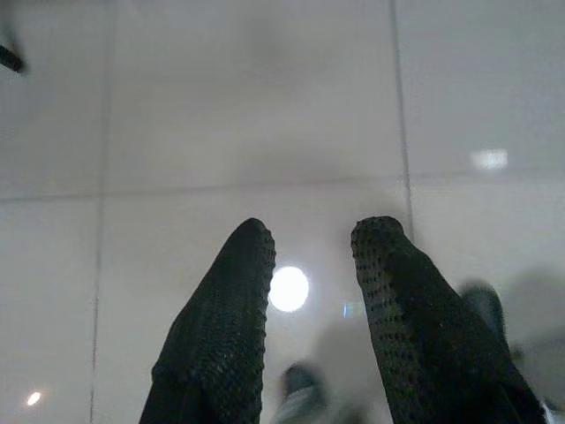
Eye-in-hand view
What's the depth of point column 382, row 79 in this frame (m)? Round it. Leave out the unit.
0.64
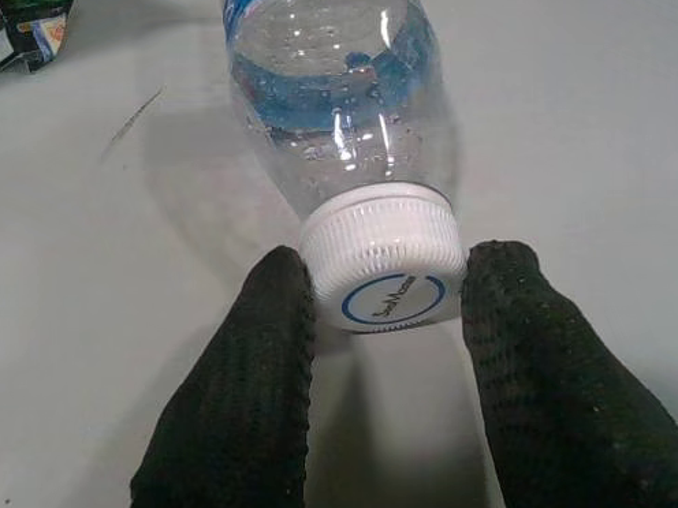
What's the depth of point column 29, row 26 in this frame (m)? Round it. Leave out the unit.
0.20
